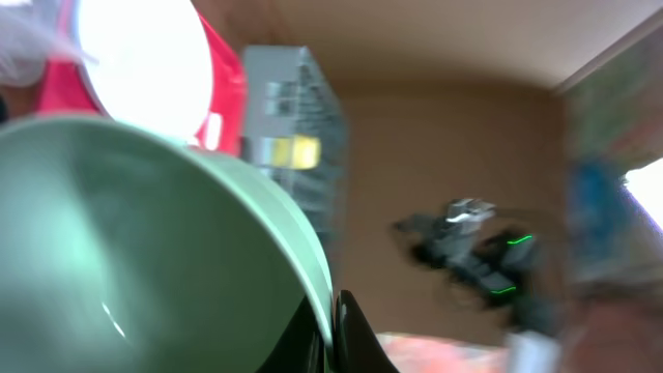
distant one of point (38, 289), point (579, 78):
point (579, 78)
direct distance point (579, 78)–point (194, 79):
34.9 inches
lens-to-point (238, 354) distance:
5.3 inches
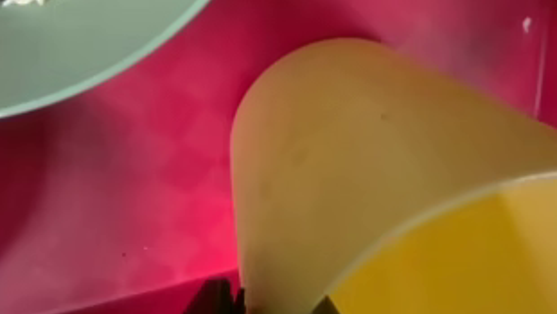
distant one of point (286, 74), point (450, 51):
point (450, 51)
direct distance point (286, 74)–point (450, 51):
2.1 inches
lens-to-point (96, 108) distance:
5.8 inches
